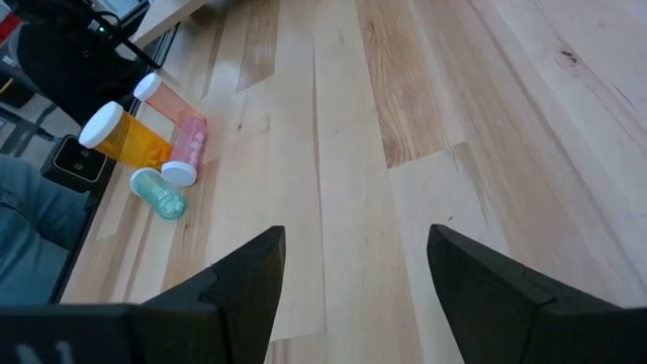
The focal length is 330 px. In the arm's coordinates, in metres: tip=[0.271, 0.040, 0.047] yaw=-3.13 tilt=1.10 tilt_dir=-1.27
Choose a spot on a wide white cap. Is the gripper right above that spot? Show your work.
Wide white cap: at (178, 172)
Where the gripper would land: (409, 290)
Error right in the picture ≈ -0.165 m
Error up in the picture ≈ 0.117 m
Picture right, in the arm's axes = (cos(yaw), sin(yaw)) = (cos(-3.13), sin(-3.13)) = (-1.000, -0.012)
Picture up, in the arm's axes = (-sin(yaw), cos(yaw)) = (0.012, -1.000)
Move = error right * picture right + error up * picture up = -0.165 * (-1.000, -0.012) + 0.117 * (0.012, -1.000) = (0.166, -0.115) m
New position = tip + move = (0.271, 0.040) + (0.166, -0.115) = (0.437, -0.075) m
Length of the move = sqrt(0.166^2 + (-0.115)^2) = 0.202 m
Lined up (within 0.02 m)? 0.202 >= 0.02, so no
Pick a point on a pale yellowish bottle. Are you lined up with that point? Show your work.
Pale yellowish bottle: at (115, 134)
Where the gripper would land: (409, 290)
Error right in the picture ≈ -0.209 m
Error up in the picture ≈ 0.147 m
Picture right, in the arm's axes = (cos(yaw), sin(yaw)) = (cos(-3.13), sin(-3.13)) = (-1.000, -0.012)
Picture up, in the arm's axes = (-sin(yaw), cos(yaw)) = (0.012, -1.000)
Move = error right * picture right + error up * picture up = -0.209 * (-1.000, -0.012) + 0.147 * (0.012, -1.000) = (0.211, -0.144) m
New position = tip + move = (0.271, 0.040) + (0.211, -0.144) = (0.482, -0.104) m
Length of the move = sqrt(0.211^2 + (-0.144)^2) = 0.255 m
Lined up (within 0.02 m)? 0.255 >= 0.02, so no
